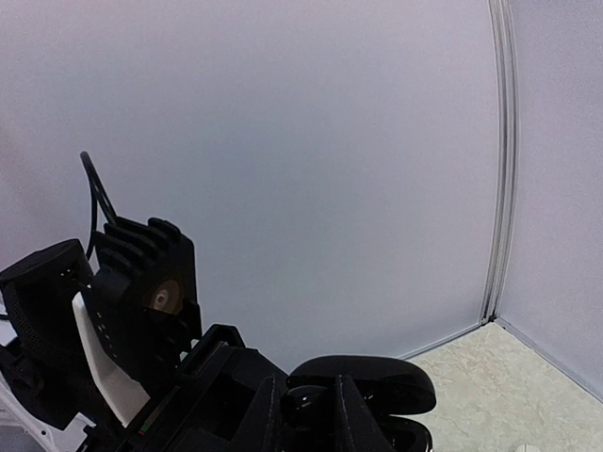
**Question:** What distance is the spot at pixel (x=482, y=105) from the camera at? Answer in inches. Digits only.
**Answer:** 20.2

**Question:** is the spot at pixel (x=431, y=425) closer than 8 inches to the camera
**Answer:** no

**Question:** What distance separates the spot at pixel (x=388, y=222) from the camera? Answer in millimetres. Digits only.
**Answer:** 518

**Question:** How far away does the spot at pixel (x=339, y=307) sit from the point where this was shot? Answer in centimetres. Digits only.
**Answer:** 53.5

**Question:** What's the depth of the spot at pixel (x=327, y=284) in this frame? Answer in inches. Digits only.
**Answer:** 20.3

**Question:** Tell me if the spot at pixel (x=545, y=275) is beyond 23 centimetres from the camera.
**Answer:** yes

